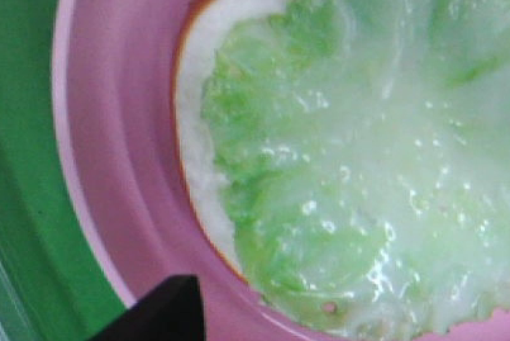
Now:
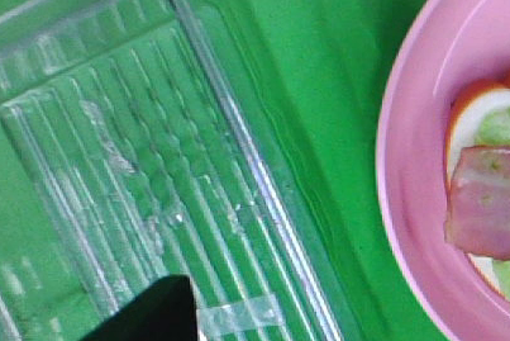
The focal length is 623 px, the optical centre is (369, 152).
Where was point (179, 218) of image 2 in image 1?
out of view
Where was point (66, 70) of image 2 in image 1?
out of view
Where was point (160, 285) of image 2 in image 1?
on the gripper
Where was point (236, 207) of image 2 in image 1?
out of view
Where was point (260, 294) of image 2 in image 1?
out of view
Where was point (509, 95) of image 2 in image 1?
out of view
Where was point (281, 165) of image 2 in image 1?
out of view
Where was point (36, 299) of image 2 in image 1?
out of view
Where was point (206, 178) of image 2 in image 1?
out of view
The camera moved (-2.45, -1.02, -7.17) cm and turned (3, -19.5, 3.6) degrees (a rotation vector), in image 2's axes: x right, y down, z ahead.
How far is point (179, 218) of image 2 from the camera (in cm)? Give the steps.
In image 1: out of view, so can't triangulate
Depth ≈ 29.2 cm
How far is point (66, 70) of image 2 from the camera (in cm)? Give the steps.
In image 1: out of view, so can't triangulate
Depth ≈ 28.7 cm
